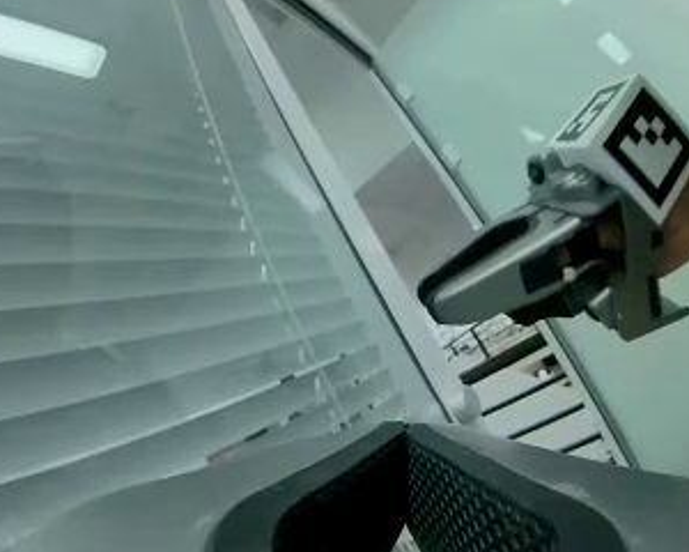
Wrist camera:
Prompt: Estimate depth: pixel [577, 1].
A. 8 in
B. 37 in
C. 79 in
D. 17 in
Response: B

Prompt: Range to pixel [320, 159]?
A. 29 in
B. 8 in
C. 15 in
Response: C

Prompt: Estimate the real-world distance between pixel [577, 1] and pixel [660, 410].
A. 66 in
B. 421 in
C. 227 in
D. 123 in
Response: A

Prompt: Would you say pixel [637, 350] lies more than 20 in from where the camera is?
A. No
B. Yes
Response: B

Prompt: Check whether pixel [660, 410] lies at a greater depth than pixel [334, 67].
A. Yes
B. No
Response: B

